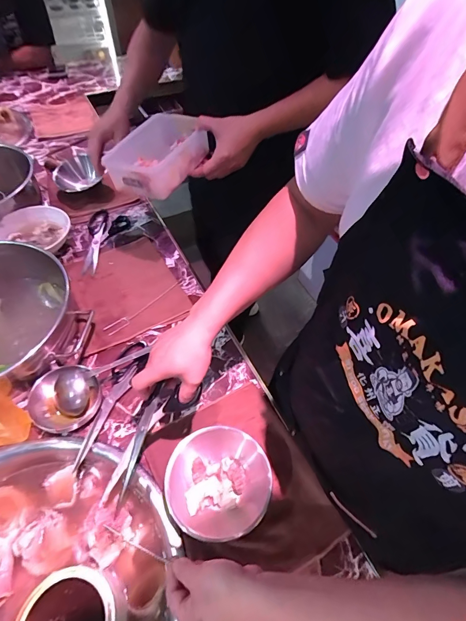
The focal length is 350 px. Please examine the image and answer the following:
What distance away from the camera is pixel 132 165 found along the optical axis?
0.715 m

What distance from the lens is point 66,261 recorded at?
84.7 centimetres

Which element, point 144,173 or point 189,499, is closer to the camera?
point 189,499

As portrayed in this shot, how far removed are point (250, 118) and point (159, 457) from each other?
2.091ft

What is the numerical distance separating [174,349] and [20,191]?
27.41 inches

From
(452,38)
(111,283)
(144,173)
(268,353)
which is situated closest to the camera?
(452,38)

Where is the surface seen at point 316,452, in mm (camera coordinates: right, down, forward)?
(104, 176, 427)

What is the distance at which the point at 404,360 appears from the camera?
256mm

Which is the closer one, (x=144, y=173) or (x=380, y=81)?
(x=380, y=81)

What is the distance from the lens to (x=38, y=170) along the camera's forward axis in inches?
43.73

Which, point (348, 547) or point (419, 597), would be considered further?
point (348, 547)

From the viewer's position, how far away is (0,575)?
1.607 ft

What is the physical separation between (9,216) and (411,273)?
928 mm

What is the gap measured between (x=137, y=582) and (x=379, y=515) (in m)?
0.365

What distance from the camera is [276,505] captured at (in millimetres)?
520

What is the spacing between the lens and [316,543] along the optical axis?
495mm

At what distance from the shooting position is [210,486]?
52.4 cm

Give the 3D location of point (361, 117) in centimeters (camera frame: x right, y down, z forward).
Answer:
(11.0, -16.6, 29.6)

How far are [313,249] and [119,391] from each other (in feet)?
1.364

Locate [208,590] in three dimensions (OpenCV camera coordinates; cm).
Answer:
(-2.7, 30.0, 37.0)

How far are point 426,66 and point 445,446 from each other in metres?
0.260

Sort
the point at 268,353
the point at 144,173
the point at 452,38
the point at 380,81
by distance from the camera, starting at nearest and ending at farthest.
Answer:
the point at 452,38 < the point at 380,81 < the point at 144,173 < the point at 268,353

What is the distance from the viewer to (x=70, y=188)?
3.173 ft
